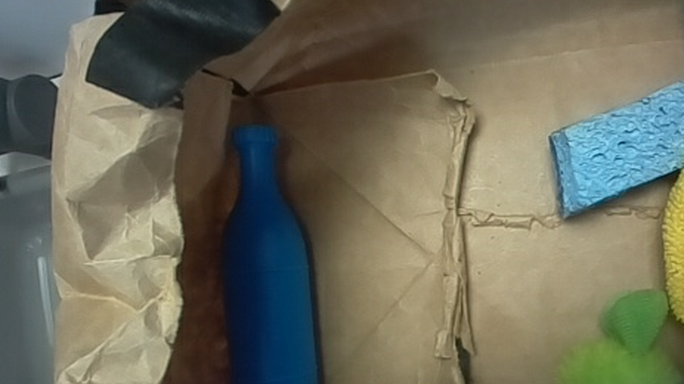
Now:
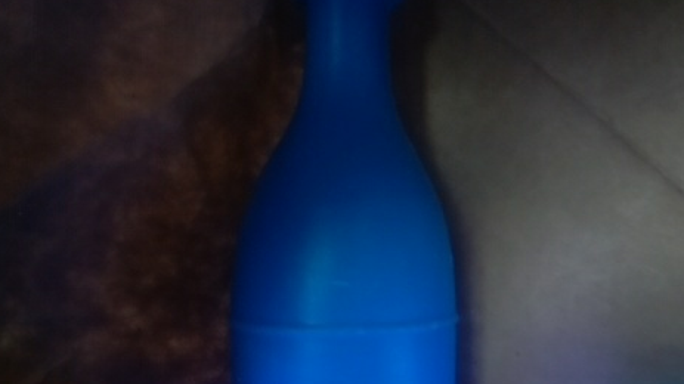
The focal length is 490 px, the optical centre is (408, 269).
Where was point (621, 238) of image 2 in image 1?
[362, 232]
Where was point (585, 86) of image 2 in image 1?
[345, 177]
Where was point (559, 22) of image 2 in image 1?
[333, 152]
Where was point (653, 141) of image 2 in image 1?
[369, 196]
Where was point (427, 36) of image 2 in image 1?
[284, 156]
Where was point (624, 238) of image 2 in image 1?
[363, 232]
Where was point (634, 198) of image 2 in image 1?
[365, 217]
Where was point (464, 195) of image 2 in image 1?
[305, 220]
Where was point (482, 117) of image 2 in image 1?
[309, 189]
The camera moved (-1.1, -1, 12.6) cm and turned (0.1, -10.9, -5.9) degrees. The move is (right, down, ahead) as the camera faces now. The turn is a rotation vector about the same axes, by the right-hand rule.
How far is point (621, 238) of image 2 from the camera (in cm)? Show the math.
Match in image 1: (362, 232)
Lens distortion: small
Without the rotation = (362, 232) rotated by (-0.1, 10.9, 5.9) degrees = (459, 233)
Parallax in x = 459 - 621 = -162 px
Pixels from centre = 459 - 408 = 51 px
Depth = (focal length * move right - pixels from centre * move ahead) / parallax = (490 * (-1.1) - 51 * 12.6) / (-162) = (-539 - 642.6) / (-162) = -1181.6 / (-162) = 7.3 cm
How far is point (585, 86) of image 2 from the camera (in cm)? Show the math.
Match in image 1: (345, 177)
Lens distortion: small
Without the rotation = (345, 177) rotated by (-0.1, 10.9, 5.9) degrees = (448, 177)
Parallax in x = 448 - 585 = -137 px
Pixels from centre = 448 - 408 = 40 px
Depth = (focal length * move right - pixels from centre * move ahead) / parallax = (490 * (-1.1) - 40 * 12.6) / (-137) = (-539 - 504) / (-137) = -1043 / (-137) = 7.6 cm
